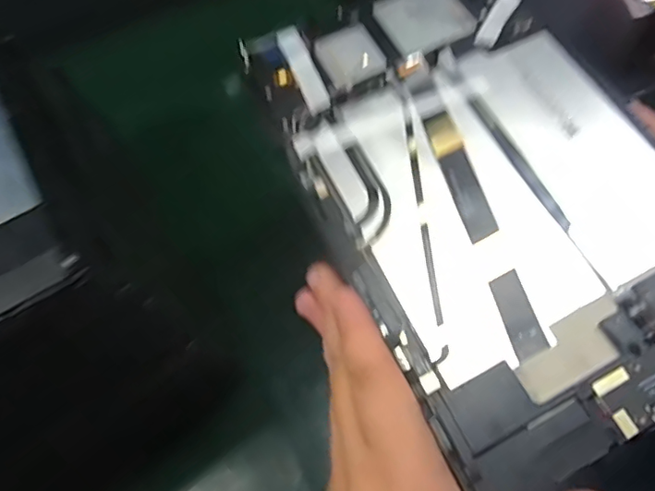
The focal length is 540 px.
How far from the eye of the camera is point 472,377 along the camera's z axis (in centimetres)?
18.9

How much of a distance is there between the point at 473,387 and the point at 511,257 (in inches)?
2.14

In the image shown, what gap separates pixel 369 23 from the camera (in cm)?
27.4

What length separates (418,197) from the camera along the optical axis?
0.740 ft

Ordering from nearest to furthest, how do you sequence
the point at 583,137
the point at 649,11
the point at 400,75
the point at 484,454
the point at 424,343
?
the point at 484,454 < the point at 424,343 < the point at 583,137 < the point at 400,75 < the point at 649,11

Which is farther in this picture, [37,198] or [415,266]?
[37,198]

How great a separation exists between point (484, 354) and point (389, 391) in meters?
0.038

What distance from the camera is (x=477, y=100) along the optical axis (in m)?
0.243

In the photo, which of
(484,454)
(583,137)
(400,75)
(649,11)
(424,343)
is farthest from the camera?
(649,11)

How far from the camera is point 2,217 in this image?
0.245 metres

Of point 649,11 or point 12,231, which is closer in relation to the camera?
point 12,231

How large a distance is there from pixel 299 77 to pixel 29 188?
0.413ft

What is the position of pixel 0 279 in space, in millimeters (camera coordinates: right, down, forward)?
(-121, 12, 230)

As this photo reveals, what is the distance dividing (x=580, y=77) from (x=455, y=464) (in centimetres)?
17.8

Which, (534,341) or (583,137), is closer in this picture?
(534,341)

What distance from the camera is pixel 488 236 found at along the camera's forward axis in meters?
0.213

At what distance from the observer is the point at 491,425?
0.180 m

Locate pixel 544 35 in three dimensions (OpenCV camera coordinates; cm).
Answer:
(10.7, -10.3, 24.9)

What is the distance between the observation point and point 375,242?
0.721 ft

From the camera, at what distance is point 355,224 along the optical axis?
0.735 ft

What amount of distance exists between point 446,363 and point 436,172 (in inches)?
3.26

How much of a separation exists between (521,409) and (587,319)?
1.70 inches

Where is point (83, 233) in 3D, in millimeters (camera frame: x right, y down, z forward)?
(-103, -6, 256)
